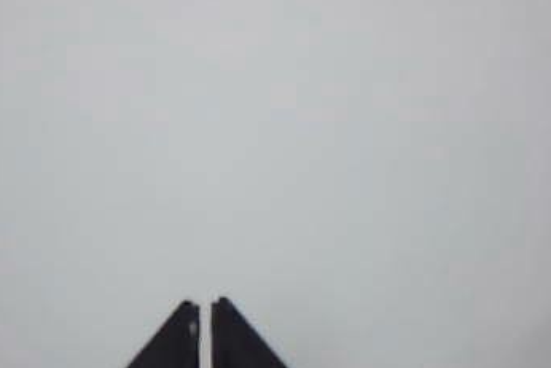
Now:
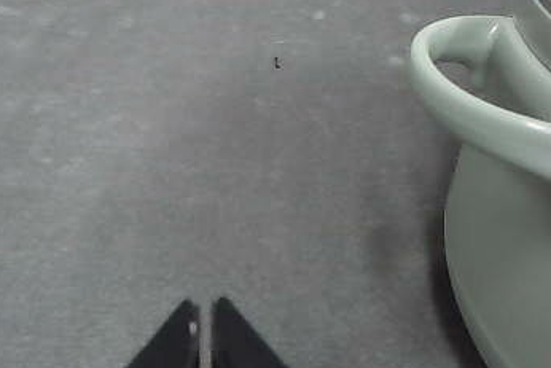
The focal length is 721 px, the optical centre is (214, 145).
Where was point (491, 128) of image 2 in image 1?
out of view
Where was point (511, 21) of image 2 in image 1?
out of view
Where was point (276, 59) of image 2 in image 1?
out of view
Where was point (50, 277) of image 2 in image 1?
out of view
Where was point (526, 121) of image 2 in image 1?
out of view
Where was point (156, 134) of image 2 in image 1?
out of view
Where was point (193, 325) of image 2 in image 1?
on the gripper
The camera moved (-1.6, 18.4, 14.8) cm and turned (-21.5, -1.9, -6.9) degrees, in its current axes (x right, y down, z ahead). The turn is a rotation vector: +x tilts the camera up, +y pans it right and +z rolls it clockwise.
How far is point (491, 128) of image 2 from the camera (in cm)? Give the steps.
Match in image 1: out of view, so can't triangulate
Depth by eye: about 17.3 cm
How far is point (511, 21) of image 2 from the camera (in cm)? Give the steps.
Match in image 1: out of view, so can't triangulate
Depth by eye: about 21.8 cm
